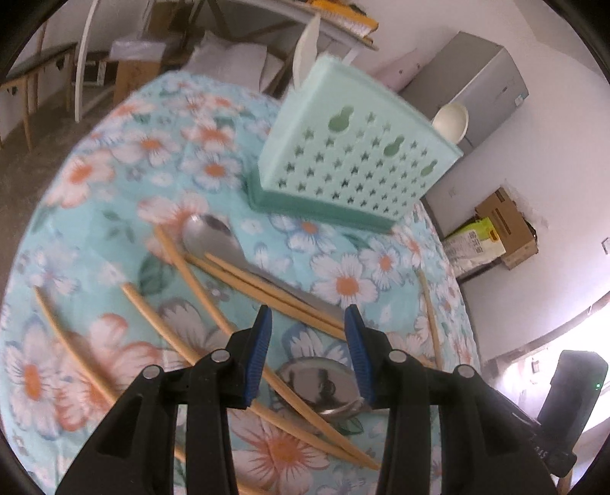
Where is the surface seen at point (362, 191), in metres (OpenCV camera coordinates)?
(0.055, -0.063, 0.218)

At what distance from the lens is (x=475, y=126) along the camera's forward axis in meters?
1.33

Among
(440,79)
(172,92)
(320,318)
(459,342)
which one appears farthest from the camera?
(440,79)

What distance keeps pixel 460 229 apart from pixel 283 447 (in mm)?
1644

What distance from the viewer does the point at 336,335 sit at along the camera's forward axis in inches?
6.53

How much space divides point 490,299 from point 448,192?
1082mm

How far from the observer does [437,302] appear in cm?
27.3

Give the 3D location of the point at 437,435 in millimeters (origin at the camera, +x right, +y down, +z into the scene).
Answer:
(135, 183, 157)

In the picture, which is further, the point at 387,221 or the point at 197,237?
the point at 387,221

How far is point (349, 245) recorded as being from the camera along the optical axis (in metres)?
0.22

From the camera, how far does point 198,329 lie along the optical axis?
4.67 inches

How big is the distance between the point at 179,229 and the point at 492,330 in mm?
1901

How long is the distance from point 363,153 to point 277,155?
7.1cm

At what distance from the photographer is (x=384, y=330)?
0.19 meters

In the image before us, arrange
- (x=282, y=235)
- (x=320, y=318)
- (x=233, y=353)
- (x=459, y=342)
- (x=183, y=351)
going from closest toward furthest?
(x=233, y=353) < (x=183, y=351) < (x=320, y=318) < (x=282, y=235) < (x=459, y=342)

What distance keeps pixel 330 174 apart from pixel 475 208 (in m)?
1.67

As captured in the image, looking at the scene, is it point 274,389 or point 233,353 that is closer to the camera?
point 233,353

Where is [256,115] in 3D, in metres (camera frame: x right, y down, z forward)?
(-0.069, -0.198, 0.282)

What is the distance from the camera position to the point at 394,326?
20.2 centimetres

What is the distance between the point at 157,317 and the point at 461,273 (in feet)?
4.97

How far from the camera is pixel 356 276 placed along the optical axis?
0.20 metres

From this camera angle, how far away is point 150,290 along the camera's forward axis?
0.11 m

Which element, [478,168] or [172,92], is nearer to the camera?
[172,92]
